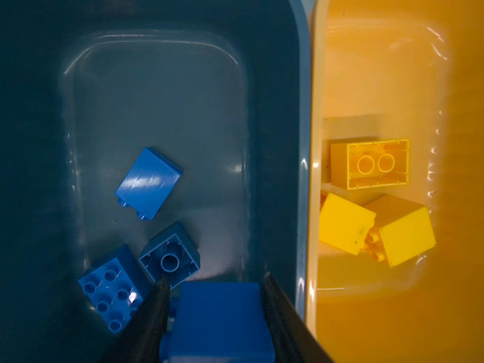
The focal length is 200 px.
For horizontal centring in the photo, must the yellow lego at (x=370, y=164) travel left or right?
left
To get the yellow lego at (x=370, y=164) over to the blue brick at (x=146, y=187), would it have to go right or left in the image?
left
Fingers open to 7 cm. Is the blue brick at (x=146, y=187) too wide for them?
no
